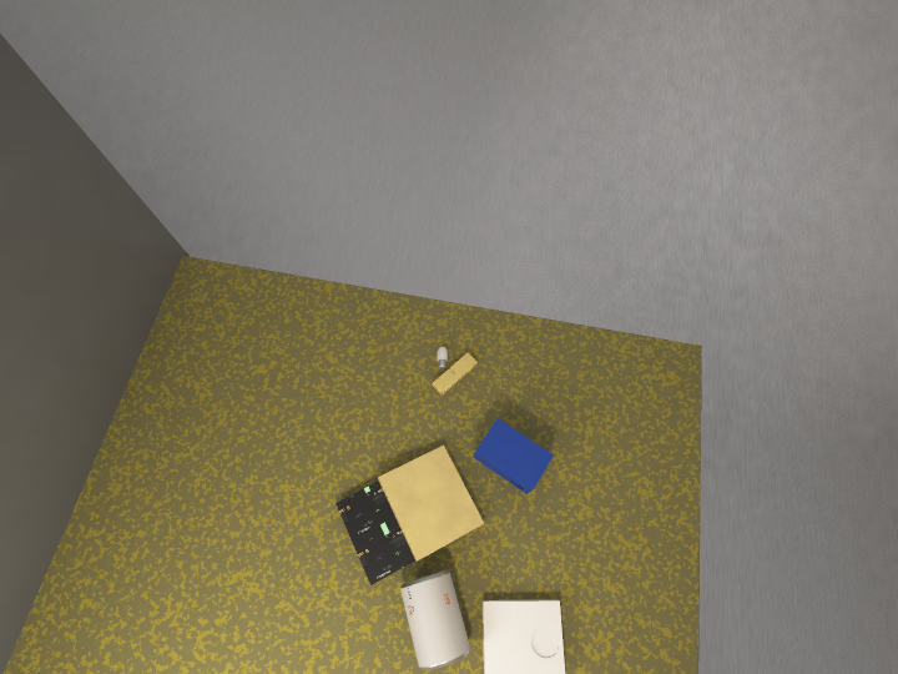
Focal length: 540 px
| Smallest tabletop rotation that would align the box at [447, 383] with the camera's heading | 46° |
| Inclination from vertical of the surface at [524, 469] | 90° |
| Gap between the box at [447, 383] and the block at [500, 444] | 97 mm |
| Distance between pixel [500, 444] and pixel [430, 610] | 250 mm |
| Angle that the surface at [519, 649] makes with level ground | 0° |
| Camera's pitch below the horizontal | 68° |
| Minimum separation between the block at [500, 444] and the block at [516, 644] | 152 mm |
